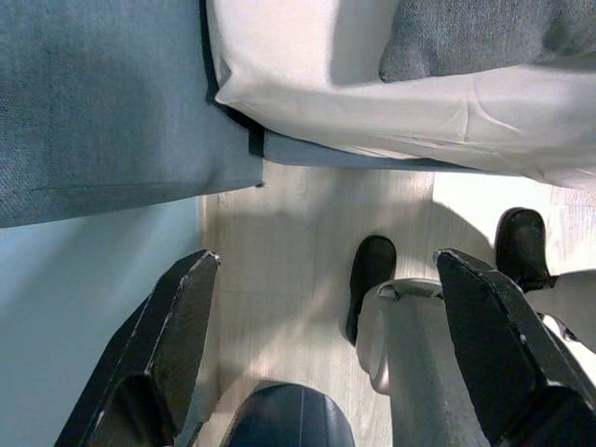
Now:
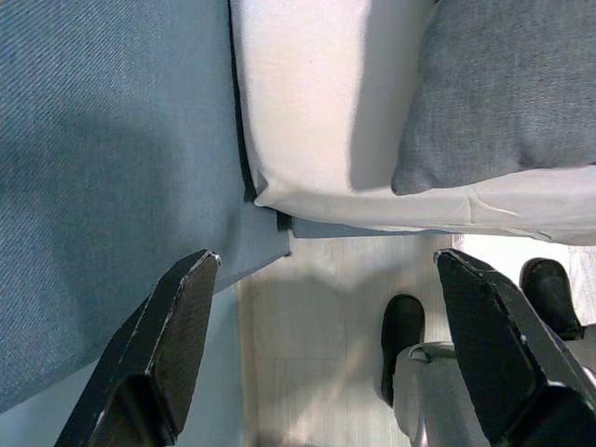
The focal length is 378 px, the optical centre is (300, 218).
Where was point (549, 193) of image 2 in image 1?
[564, 100]
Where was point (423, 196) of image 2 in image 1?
[416, 93]
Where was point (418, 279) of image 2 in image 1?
[394, 220]
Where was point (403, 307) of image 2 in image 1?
[376, 248]
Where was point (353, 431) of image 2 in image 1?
[314, 368]
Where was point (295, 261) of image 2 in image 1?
[268, 193]
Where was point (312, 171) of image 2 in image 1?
[285, 58]
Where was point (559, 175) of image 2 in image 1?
[580, 76]
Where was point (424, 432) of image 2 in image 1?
[386, 370]
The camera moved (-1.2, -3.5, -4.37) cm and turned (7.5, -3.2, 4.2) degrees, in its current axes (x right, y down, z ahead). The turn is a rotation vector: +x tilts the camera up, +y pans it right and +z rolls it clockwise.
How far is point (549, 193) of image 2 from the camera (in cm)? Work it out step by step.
Match in image 1: (564, 100)
Lens distortion: small
Corrected for the turn = (564, 100) rotated by (-7.5, 3.2, -4.2) degrees = (579, 129)
Shift in y = 129 - 193 = -64 px
Pixels from centre = 129 - 218 = -89 px
Depth = (focal length * move down - pixels from centre * move ahead) / shift = (378 * (-3.5) - (-89) * (-4.37)) / (-64) = (-1323 - 388.93) / (-64) = -1711.93 / (-64) = 26.7 cm
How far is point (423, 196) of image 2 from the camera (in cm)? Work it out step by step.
Match in image 1: (416, 93)
Lens distortion: small
Corrected for the turn = (416, 93) rotated by (-7.5, 3.2, -4.2) degrees = (427, 136)
Shift in y = 136 - 196 = -60 px
Pixels from centre = 136 - 218 = -82 px
Depth = (focal length * move down - pixels from centre * move ahead) / shift = (378 * (-3.5) - (-82) * (-4.37)) / (-60) = (-1323 - 358.34) / (-60) = -1681.34 / (-60) = 28.0 cm
